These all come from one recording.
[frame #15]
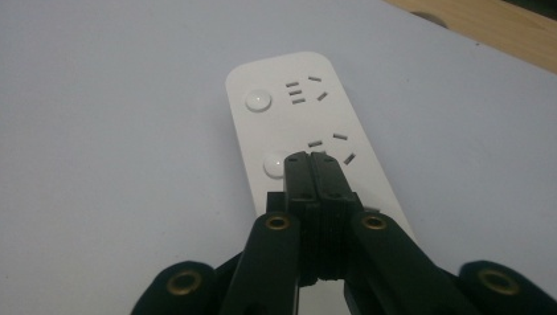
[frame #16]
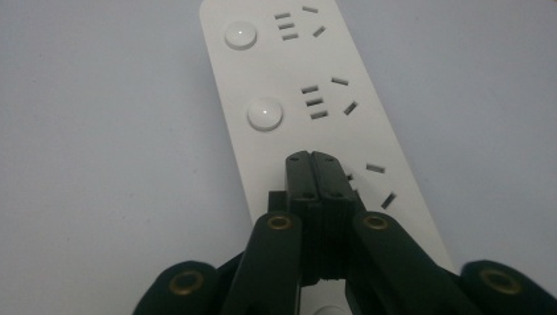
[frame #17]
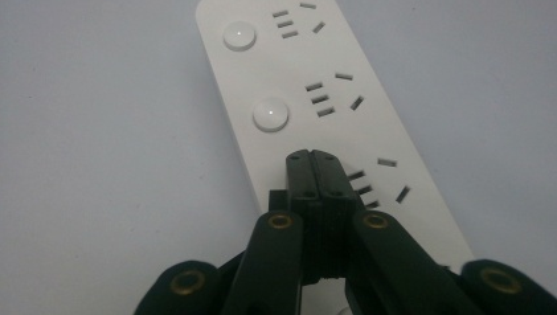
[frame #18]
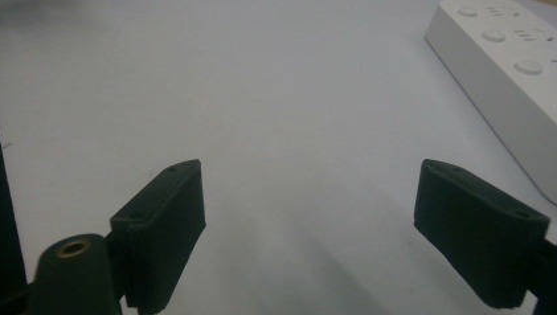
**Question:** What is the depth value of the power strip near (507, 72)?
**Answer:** 0.175 m

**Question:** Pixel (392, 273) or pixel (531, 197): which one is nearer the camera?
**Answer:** Pixel (392, 273)

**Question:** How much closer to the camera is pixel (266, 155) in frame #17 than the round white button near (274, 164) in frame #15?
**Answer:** 0.032 m

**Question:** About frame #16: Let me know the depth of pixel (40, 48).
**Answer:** 0.164 m

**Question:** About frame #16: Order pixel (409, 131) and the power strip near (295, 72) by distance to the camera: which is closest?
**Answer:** The power strip near (295, 72)

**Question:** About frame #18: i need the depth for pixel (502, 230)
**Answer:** 0.065 m

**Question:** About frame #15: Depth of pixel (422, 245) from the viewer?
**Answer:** 0.159 m

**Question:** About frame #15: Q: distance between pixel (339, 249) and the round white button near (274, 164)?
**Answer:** 0.074 m

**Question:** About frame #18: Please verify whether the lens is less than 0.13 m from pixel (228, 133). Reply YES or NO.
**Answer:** NO

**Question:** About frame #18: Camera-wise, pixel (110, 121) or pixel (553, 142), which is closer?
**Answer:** Pixel (553, 142)

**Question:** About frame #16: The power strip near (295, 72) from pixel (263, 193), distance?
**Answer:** 0.062 m

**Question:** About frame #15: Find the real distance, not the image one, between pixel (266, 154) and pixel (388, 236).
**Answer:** 0.092 m

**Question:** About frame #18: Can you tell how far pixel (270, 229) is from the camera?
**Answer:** 0.140 m

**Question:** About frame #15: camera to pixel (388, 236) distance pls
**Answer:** 0.065 m

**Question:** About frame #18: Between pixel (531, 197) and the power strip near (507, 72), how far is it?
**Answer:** 0.077 m

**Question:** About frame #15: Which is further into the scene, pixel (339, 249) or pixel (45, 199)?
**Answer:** Pixel (45, 199)

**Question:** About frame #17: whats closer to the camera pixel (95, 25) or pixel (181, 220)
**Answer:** Pixel (181, 220)

